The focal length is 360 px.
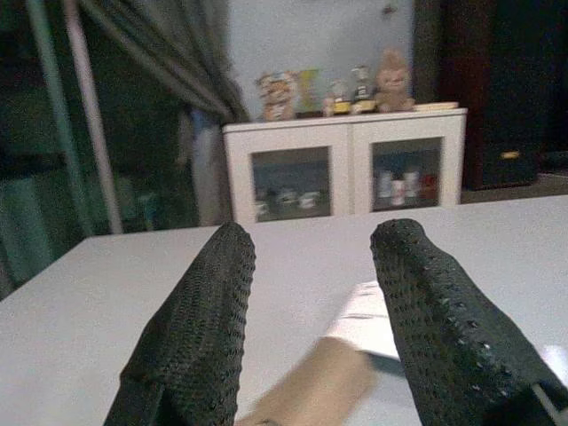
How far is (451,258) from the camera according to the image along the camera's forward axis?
75 millimetres

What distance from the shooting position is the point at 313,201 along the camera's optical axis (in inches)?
45.02

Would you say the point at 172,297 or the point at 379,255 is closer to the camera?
the point at 172,297

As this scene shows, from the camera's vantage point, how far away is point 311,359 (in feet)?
0.90

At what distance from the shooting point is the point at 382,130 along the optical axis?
1066mm

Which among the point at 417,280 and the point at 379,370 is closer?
the point at 417,280

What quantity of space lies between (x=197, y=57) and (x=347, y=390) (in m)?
1.22

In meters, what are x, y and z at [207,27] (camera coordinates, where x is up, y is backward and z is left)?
(0.604, -1.178, 0.262)

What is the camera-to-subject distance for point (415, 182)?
1210mm

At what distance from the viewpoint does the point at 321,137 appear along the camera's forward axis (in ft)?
3.43

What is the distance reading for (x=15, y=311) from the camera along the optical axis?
0.45 metres

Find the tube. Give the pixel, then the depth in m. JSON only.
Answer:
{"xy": [311, 394], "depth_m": 0.245}

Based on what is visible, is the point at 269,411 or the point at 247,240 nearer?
the point at 247,240

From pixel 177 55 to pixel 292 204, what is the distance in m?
0.63

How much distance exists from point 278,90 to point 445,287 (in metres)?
1.23

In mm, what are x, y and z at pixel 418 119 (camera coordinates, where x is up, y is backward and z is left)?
(277, -1071, -388)

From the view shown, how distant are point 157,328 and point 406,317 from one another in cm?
5.2

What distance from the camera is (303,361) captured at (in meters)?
0.28
